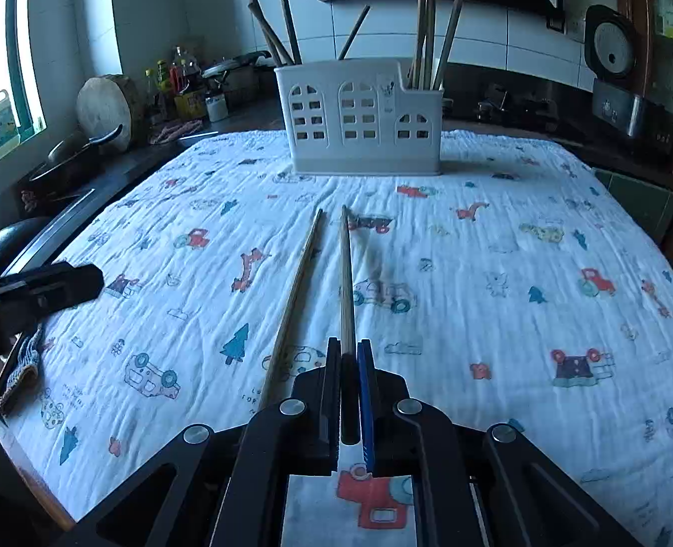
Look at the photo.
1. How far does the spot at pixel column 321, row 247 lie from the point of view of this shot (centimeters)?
25.5 centimeters
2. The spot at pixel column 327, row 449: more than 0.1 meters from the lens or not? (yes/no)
no
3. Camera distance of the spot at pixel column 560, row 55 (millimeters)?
708 millimeters
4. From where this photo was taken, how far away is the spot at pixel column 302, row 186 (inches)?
14.0 inches
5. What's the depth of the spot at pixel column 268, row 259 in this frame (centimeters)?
25.2 centimeters
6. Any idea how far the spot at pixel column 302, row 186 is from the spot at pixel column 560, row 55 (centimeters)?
120.0 centimeters
